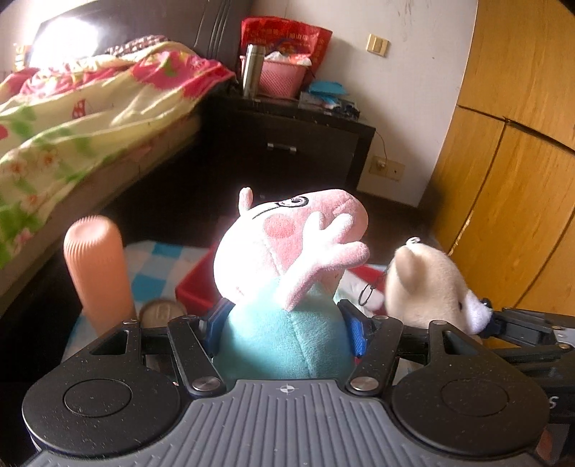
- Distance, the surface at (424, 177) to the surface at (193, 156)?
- roughly 106.2 cm
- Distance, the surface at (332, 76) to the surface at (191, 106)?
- roughly 68.0 cm
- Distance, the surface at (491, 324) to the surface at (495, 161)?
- roughly 85.3 cm
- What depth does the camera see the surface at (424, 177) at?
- roughly 119.1 cm
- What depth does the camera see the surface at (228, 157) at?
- roughly 84.7 cm
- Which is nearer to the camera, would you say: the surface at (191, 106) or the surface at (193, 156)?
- the surface at (191, 106)
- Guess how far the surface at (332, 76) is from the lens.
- roughly 99.7 cm
